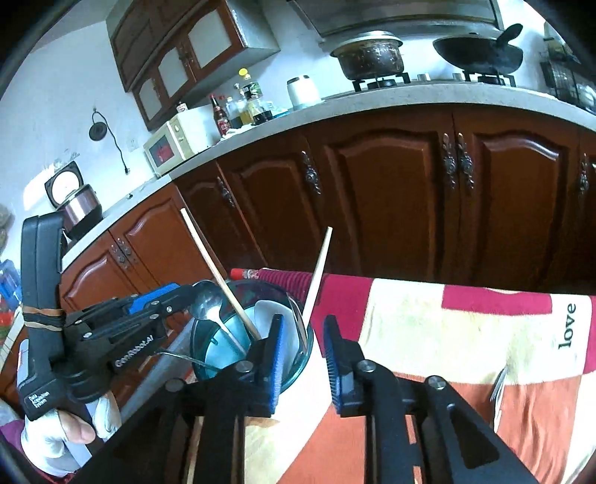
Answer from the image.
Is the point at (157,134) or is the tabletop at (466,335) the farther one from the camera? point at (157,134)
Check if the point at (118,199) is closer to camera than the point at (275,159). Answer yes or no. No.
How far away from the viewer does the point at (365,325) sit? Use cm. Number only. 27.5
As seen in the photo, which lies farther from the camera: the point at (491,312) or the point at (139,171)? point at (139,171)
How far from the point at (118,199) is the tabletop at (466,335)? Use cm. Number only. 177.0
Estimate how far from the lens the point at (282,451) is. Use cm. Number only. 20.0
